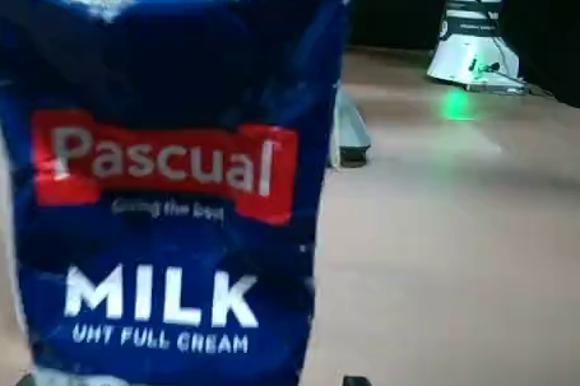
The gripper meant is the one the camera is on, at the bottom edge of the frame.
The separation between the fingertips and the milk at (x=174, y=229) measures 0.071 m.
